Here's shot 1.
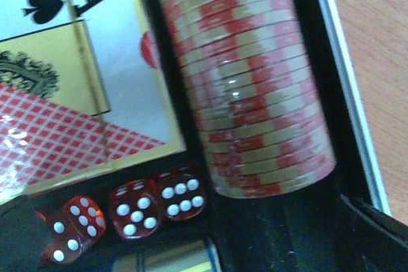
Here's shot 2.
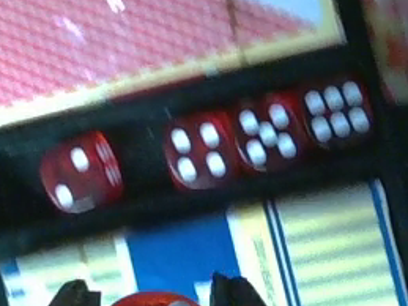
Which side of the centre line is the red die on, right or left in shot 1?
left
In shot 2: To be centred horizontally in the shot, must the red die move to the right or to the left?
right
